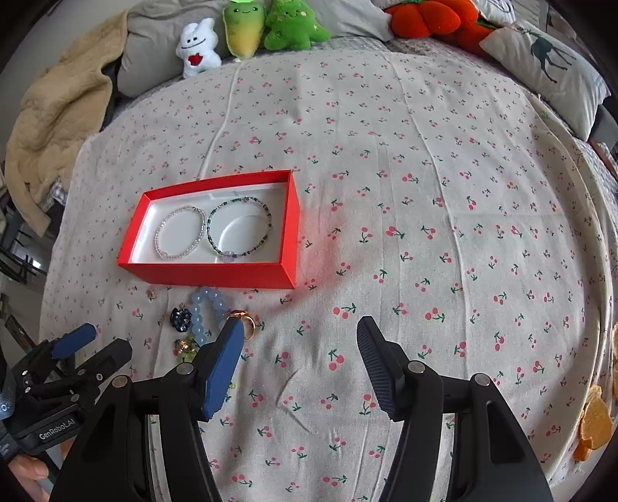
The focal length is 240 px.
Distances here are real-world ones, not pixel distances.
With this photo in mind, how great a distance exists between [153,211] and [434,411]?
11.77 inches

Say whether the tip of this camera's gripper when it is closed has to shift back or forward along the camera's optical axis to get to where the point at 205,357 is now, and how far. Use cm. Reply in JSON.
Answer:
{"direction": "back", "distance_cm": 4.7}

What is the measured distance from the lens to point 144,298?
23.1 cm

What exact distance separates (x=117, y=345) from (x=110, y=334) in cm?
15.5

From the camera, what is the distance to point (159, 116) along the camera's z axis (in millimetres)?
366

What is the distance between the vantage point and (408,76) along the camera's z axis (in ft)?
0.966

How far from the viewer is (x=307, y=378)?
0.584ft

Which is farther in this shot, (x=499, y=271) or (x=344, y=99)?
(x=344, y=99)

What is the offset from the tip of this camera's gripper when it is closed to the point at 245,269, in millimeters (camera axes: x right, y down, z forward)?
(-44, -30, 47)

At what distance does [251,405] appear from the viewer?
6.76 inches

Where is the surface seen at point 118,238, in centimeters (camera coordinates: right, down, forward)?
(-27.5, -3.4, 27.5)

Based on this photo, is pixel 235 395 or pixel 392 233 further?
pixel 392 233

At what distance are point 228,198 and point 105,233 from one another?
0.859ft

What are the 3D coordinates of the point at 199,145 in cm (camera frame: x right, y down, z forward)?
(-16.2, -18.3, 31.9)

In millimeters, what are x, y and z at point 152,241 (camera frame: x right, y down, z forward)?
(-163, -22, 221)

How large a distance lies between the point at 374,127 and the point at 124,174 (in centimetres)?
45.0

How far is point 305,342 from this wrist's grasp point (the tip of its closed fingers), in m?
0.070

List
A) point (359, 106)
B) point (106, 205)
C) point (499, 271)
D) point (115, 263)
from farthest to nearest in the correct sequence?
point (106, 205)
point (359, 106)
point (115, 263)
point (499, 271)

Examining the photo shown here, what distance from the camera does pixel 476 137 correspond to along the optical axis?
9.61 inches

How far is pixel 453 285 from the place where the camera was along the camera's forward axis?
184mm

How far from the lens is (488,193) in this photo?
0.211 meters

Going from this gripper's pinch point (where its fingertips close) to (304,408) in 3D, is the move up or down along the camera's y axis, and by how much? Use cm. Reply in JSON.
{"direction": "down", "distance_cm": 8.1}

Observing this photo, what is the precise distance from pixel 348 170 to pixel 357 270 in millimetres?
123

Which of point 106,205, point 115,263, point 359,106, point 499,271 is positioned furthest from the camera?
point 106,205

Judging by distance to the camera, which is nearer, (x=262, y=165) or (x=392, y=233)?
(x=392, y=233)

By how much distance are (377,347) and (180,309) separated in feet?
0.655

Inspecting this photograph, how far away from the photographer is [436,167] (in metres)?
0.234
